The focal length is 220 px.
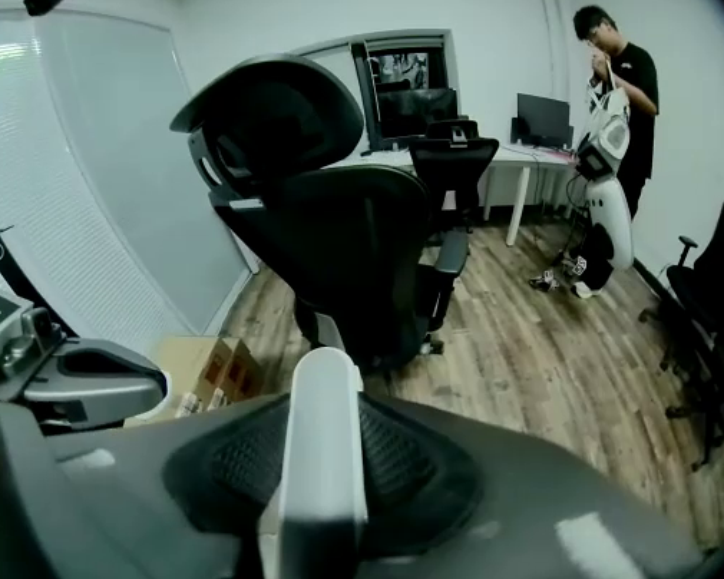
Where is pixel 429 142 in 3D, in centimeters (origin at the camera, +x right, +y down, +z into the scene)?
(40.4, -81.4, 108.4)

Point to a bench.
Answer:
[539,156]

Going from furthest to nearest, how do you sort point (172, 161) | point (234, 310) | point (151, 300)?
point (234, 310) > point (172, 161) > point (151, 300)

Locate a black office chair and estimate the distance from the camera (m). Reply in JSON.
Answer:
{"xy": [337, 219], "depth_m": 0.311}

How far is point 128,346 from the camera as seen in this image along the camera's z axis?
2.217 ft

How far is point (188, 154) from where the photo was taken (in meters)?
1.144

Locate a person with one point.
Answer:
(617, 62)

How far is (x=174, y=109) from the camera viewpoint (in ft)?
3.042

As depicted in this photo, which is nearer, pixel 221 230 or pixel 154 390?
pixel 154 390

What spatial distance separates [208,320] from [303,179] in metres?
1.565

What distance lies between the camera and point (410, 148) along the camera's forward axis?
45.20 inches

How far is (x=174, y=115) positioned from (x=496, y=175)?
9.429ft

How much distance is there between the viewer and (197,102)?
0.159 meters

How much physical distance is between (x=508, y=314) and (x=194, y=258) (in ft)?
6.974

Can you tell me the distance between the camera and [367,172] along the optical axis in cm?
23.5

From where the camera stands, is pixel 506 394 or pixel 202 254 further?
pixel 202 254

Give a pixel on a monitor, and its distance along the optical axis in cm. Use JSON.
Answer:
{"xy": [413, 112], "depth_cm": 143.4}

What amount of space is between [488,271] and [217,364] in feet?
6.030

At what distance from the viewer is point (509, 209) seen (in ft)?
7.340

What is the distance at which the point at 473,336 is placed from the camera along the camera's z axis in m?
1.193

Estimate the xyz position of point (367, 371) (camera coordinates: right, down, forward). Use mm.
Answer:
(23, 263, 674)
